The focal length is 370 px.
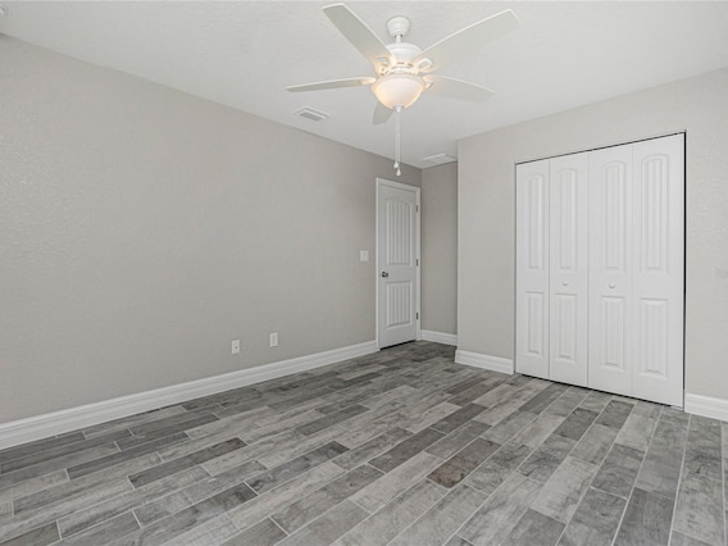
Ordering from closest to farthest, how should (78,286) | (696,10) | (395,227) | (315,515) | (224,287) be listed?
(315,515)
(696,10)
(78,286)
(224,287)
(395,227)

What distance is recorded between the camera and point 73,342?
256 centimetres

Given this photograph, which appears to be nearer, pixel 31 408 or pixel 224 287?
pixel 31 408

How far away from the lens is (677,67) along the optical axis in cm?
282

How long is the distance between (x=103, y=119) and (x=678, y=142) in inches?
175

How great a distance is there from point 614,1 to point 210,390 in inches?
155

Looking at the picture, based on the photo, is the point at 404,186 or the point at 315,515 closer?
the point at 315,515

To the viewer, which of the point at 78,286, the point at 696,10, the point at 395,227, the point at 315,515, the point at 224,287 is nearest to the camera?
the point at 315,515

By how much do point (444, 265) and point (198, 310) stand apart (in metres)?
3.48

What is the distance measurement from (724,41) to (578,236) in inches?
63.5

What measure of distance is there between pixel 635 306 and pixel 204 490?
3.54m

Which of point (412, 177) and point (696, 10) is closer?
point (696, 10)

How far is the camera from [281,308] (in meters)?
3.88

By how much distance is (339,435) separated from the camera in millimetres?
2541

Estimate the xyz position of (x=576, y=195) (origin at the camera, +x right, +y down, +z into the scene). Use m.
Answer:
(2.00, -0.73, 3.59)

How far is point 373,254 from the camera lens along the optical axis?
4.93 meters

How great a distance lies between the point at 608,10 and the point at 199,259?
3.34 metres

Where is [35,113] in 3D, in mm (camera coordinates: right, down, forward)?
(-2197, -1066, 2405)

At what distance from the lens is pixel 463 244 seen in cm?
438

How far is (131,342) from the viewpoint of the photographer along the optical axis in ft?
9.30

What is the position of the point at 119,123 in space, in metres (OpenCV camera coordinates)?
(-1.86, -1.14, 2.76)

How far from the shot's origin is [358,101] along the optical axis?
3.29 m

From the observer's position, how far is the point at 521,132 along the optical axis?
3882 millimetres
